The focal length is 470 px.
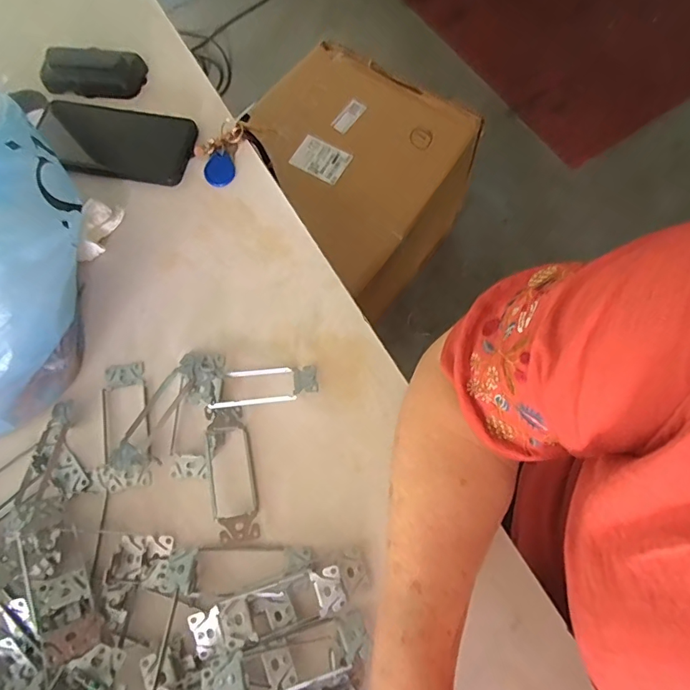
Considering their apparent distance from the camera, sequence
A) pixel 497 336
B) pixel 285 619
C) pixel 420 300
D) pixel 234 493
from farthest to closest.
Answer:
pixel 420 300, pixel 234 493, pixel 285 619, pixel 497 336

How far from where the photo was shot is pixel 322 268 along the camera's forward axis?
0.44 m

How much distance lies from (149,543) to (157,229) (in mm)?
282

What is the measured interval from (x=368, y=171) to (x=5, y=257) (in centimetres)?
70.5

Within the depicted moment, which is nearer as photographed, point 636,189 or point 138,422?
point 138,422

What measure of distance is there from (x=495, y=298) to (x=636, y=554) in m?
0.17

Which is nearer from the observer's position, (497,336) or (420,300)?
(497,336)

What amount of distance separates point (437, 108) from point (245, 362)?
0.74 m

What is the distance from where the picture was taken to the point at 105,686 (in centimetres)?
30.1

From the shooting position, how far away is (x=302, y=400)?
1.302 ft

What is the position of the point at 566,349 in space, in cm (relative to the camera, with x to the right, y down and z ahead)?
(10.8, 0.2, 22.9)

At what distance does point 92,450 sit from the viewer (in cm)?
39.0

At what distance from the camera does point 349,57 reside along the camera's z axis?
96.4 centimetres

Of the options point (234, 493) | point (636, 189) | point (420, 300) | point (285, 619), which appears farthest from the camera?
point (636, 189)

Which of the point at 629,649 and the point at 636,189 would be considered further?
the point at 636,189

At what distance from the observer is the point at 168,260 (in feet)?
1.45

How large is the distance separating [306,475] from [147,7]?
54.9 cm

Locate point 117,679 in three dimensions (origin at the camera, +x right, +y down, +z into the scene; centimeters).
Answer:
(-15.4, 22.7, 31.8)

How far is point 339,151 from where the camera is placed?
0.91 meters

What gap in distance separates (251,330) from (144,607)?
0.758 ft

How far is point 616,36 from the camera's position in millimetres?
1368

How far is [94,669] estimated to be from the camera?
0.31 metres

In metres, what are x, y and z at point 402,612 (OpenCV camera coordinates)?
(0.032, 0.150, 0.263)
